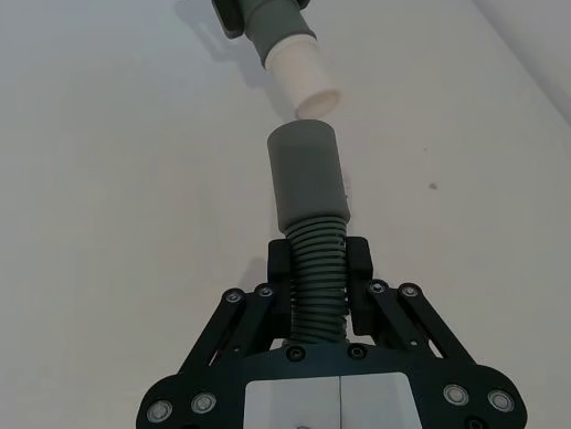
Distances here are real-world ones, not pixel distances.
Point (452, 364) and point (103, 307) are 14 centimeters apart.
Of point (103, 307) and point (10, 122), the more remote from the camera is point (10, 122).
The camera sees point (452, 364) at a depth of 11 centimeters.
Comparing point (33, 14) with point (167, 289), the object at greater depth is point (33, 14).
